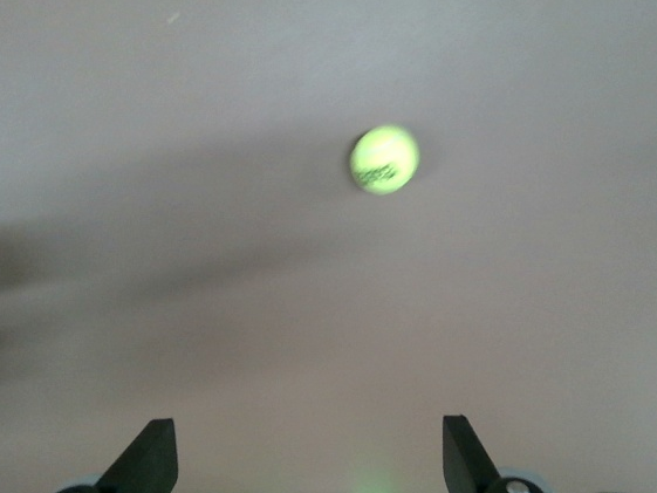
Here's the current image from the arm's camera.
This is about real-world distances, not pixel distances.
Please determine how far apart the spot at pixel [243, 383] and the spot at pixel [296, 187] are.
0.277 meters
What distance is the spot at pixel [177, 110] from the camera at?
0.500 meters
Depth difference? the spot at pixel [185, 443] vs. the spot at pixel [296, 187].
0.102 meters
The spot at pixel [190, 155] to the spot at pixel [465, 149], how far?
0.318 meters
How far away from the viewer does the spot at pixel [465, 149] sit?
0.534 meters
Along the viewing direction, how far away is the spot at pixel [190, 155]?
0.516 meters
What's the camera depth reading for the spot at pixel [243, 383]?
0.612 meters
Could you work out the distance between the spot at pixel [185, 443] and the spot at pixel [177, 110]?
0.450 meters
